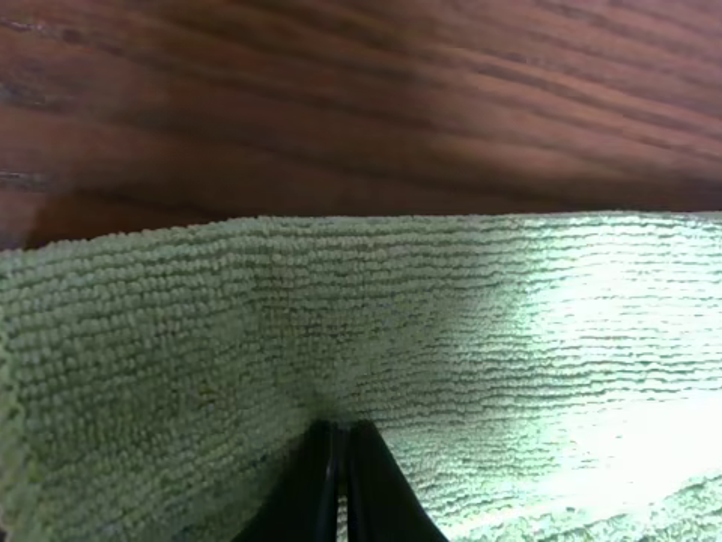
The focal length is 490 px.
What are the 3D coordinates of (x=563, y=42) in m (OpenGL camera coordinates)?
(0.049, 0.056, -0.121)

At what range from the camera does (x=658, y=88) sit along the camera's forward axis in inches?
5.39

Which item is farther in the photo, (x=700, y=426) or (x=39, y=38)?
(x=700, y=426)

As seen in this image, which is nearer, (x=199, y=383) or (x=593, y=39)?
(x=199, y=383)

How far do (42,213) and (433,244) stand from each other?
6.9 cm

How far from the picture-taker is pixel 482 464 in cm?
10.5

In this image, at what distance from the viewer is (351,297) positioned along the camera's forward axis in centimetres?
9.1

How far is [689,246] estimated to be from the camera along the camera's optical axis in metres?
0.119

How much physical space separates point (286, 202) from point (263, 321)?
0.023 metres

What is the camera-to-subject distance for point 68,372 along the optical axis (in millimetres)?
70

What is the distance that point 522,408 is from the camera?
0.353 feet

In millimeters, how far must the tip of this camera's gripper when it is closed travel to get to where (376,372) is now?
17

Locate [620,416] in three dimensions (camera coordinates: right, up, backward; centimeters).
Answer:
(6.2, -3.5, -11.8)

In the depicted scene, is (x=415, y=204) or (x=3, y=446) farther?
(x=415, y=204)

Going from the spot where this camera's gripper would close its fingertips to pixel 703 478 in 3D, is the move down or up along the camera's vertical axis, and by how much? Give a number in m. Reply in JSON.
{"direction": "down", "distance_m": 0.023}

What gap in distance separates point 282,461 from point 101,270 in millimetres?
47

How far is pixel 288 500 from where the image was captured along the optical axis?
62mm

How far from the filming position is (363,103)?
9.9cm

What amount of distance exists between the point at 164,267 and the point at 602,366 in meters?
0.098

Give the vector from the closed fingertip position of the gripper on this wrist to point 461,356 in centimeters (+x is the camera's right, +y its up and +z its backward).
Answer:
(2.6, 1.7, -0.6)

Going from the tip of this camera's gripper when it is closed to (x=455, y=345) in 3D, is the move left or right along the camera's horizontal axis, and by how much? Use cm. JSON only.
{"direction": "right", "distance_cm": 2.5}

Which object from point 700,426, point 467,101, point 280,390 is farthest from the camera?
point 700,426

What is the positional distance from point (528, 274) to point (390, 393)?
0.039m

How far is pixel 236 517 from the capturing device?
0.086 meters

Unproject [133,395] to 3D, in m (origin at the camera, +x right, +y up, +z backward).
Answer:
(-0.036, -0.020, -0.075)

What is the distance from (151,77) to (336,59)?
35 millimetres

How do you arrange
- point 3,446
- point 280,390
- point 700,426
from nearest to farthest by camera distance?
point 3,446, point 280,390, point 700,426
